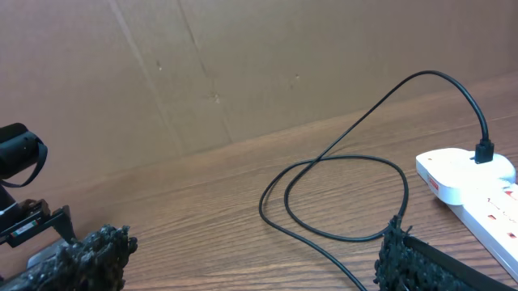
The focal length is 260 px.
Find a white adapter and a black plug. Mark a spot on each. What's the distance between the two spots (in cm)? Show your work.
White adapter: pixel (473, 186), depth ≈ 25.9 cm
Black plug: pixel (484, 149), depth ≈ 25.9 cm
Gap across the image ≈ 3.8 cm
Depth gap = 25.9 - 25.9 = 0.0 cm
Straight-line distance = √(gap across the image² + depth gap²) = √(3.8² + 0.0²) = 3.8 cm
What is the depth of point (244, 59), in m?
0.57
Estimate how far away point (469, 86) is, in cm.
53.7
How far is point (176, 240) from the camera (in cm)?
39.8
